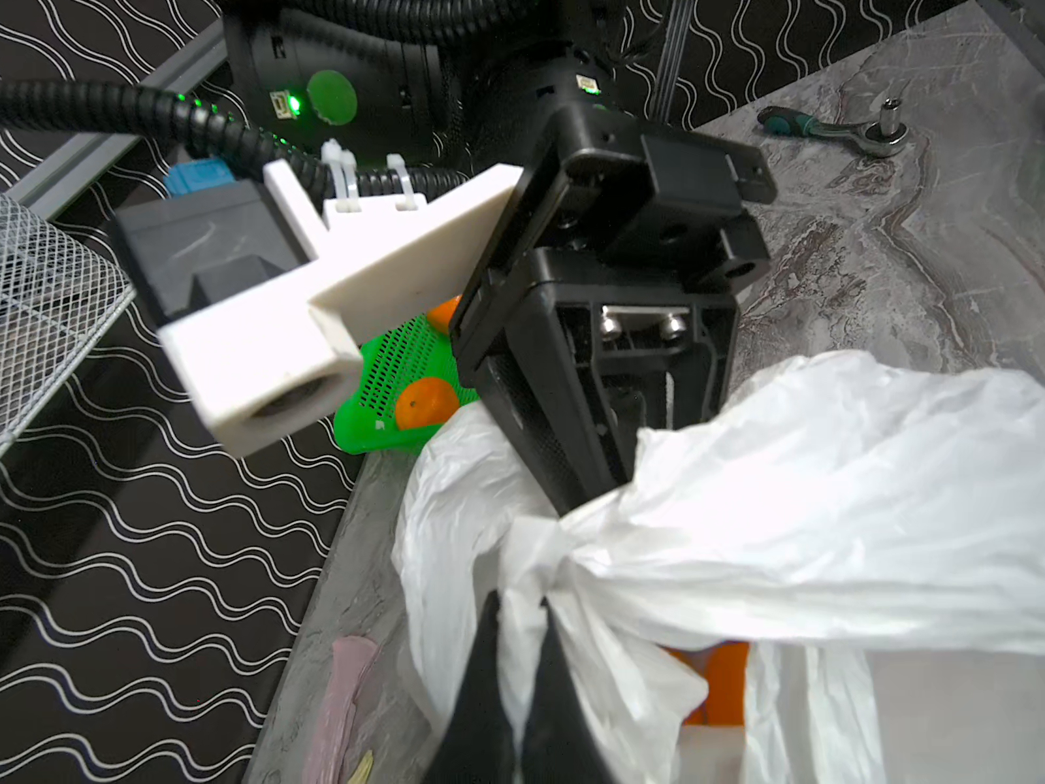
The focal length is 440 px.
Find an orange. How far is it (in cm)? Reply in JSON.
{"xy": [427, 404], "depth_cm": 48.8}
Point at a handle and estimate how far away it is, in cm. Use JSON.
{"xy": [784, 121], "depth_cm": 47.3}
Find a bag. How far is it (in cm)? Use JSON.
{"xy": [906, 526], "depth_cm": 7.4}
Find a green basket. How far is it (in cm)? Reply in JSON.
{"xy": [410, 355], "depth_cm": 58.5}
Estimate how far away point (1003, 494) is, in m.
0.074
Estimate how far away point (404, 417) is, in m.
0.496
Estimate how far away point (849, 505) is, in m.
0.077
